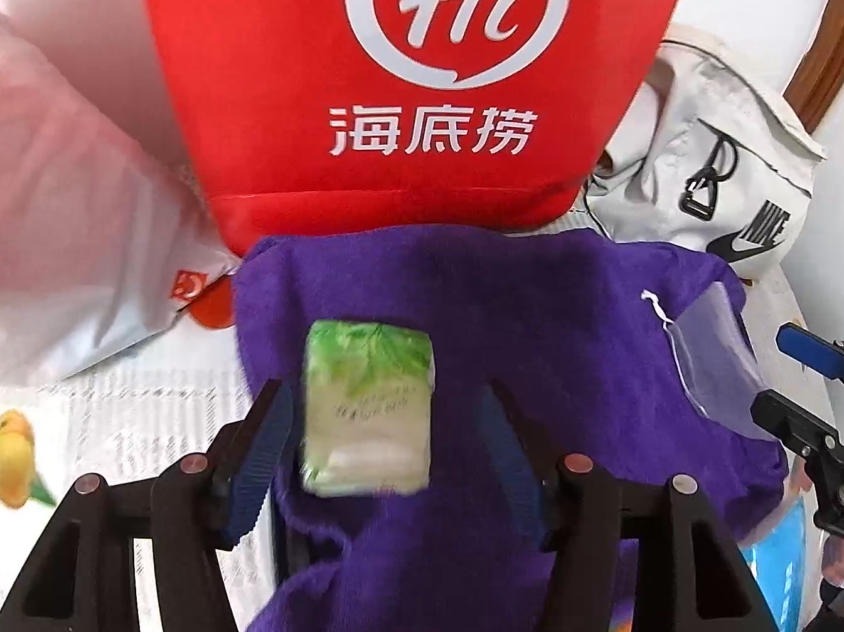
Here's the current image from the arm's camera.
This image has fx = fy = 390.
Would the gripper, opening to 0.02 meters, be too small for the green-and-white tissue pack? Reply YES or NO.
Answer: YES
Compared to the white Nike bag at (704, 147), does the green-and-white tissue pack lie to the left or the right in this wrist-camera image?
Answer: left
Compared with the purple towel at (432, 579), is the white Nike bag at (704, 147) further right or left in the photo?
Answer: right
If the red paper bag at (400, 39) had to go to where the purple towel at (432, 579) is, what would the move be in the camera's left/right, up/down and forward/back directions? [m] Use signs: + is right and up and forward.
Answer: [+0.016, -0.224, +0.021]
Does the red paper bag at (400, 39) lie closer to the camera than the white Nike bag at (704, 147), or farther from it?
Answer: closer
Compared to the green-and-white tissue pack, is the white Nike bag at (704, 147) down or up on screen?
Answer: up
